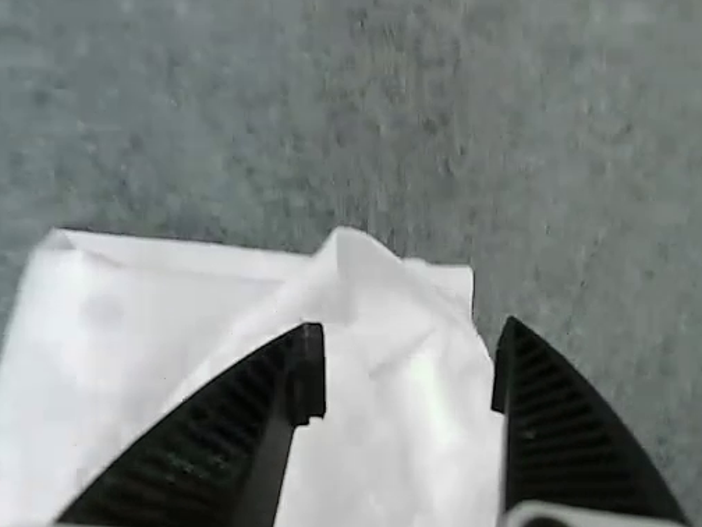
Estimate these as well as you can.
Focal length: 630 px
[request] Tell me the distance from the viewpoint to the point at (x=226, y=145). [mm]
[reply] ~220 mm
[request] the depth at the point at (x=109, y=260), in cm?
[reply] ~20.2 cm
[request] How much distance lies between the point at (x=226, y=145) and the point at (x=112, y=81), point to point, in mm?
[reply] ~41 mm
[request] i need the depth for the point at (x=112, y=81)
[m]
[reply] ~0.205 m
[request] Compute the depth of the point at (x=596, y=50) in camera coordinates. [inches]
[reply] ~11.5 in
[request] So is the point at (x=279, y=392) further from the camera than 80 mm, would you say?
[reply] Yes
